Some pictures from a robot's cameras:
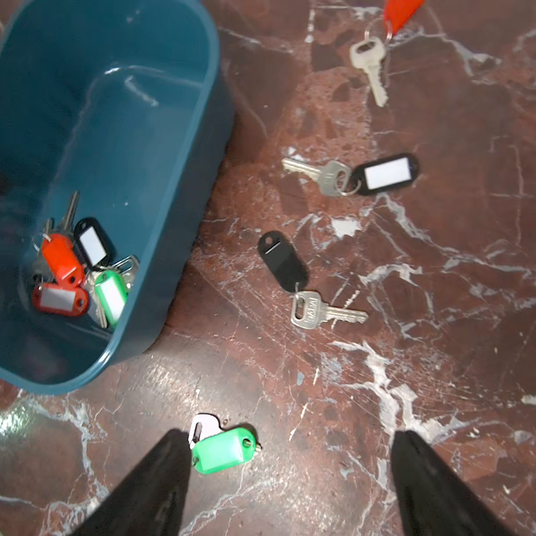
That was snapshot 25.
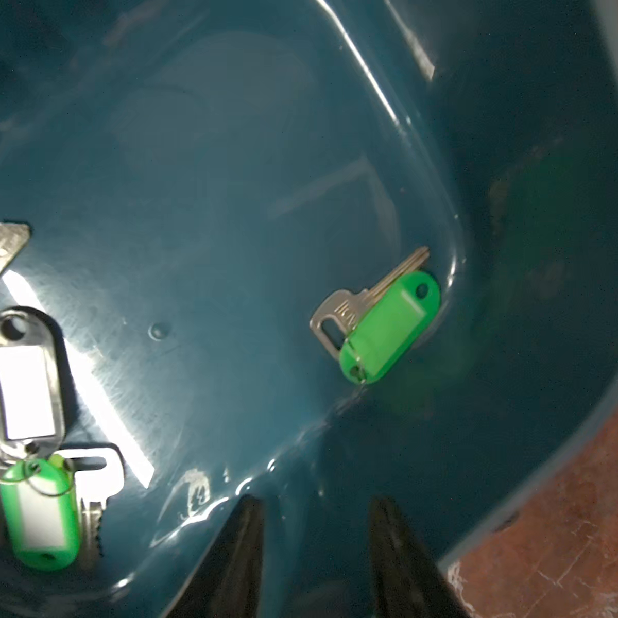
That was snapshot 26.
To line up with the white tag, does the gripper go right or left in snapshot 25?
right
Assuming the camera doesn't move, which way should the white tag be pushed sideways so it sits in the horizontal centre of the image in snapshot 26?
right
